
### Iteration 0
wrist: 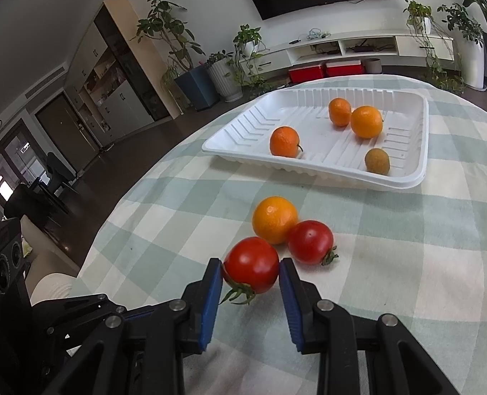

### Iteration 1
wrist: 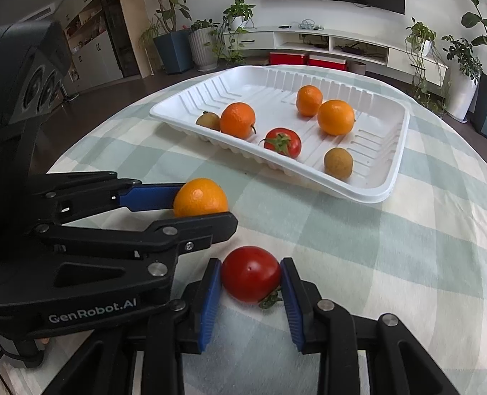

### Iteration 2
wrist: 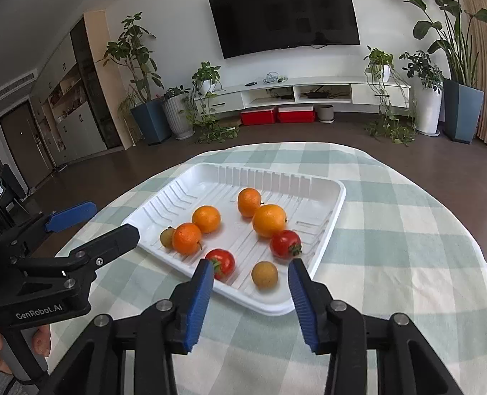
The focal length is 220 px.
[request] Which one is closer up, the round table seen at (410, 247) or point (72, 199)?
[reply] The round table seen at (410, 247)
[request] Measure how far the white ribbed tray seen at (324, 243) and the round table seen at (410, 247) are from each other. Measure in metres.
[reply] 0.111 m
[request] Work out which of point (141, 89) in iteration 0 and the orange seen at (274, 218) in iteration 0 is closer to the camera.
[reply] The orange seen at (274, 218) in iteration 0
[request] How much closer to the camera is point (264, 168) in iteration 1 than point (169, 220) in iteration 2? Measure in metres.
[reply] 0.143 m
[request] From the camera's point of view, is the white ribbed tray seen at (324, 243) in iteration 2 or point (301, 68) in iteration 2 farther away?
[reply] Point (301, 68) in iteration 2
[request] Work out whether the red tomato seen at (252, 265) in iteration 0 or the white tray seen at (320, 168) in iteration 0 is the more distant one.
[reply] The white tray
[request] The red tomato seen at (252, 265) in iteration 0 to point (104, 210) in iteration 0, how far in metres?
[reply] 2.279 m
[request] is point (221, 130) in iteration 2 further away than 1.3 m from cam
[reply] Yes
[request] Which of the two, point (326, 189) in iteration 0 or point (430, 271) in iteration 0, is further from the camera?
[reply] Point (326, 189) in iteration 0
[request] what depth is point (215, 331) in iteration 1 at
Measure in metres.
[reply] 0.107 m
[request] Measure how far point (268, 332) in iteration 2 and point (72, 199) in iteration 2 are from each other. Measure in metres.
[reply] 2.680 m
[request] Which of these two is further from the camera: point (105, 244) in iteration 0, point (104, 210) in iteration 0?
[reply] Point (104, 210) in iteration 0
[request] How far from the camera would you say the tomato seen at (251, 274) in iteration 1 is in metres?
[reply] 0.102 m
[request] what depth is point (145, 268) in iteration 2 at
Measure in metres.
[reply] 0.254 m
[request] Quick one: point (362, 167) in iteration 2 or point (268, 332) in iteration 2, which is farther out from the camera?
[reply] Point (362, 167) in iteration 2
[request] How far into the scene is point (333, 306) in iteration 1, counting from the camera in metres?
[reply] 0.072 m
